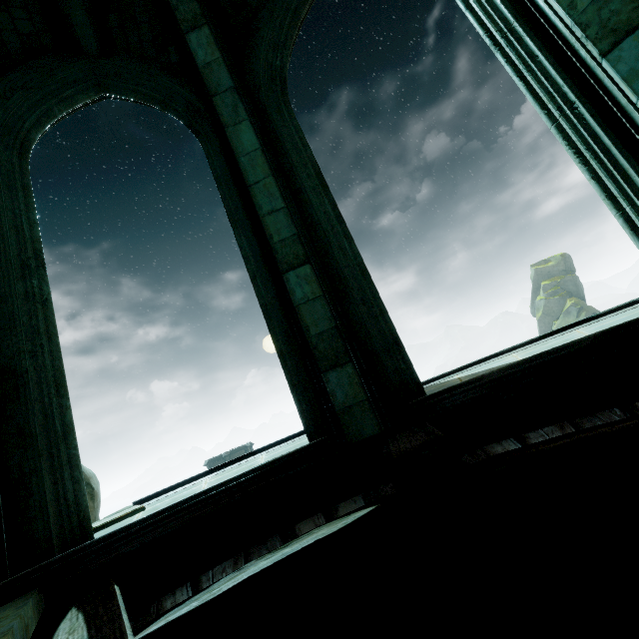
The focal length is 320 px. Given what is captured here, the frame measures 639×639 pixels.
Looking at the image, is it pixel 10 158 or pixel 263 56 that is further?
pixel 263 56

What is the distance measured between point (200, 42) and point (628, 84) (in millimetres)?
4592

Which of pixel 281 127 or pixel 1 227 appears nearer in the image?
pixel 1 227

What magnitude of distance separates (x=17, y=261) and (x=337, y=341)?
11.6ft

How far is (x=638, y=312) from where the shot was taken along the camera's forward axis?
12.7 ft

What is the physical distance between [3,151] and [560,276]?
249ft

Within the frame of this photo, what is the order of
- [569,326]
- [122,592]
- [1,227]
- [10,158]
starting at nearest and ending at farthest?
1. [122,592]
2. [1,227]
3. [10,158]
4. [569,326]

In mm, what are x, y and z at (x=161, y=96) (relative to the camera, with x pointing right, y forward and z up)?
(-2291, 4625, 3230)

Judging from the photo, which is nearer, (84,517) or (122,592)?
(122,592)

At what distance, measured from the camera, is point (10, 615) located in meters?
1.88

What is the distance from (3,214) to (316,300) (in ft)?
11.7

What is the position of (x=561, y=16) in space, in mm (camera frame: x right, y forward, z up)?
(1890, 2494, 2366)

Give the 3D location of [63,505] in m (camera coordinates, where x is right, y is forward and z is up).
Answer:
(-2.27, 2.83, -1.65)

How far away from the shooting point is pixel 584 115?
8.88ft

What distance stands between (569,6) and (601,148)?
3.51ft

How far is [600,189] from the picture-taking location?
2736 mm

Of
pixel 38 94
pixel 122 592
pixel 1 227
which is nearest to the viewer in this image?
pixel 122 592

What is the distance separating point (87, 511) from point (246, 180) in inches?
151

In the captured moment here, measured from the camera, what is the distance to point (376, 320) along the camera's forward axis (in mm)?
3633

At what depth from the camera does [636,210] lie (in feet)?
8.41

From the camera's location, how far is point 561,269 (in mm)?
60656

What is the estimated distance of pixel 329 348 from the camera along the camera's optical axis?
3342mm

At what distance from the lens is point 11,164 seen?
3.83m
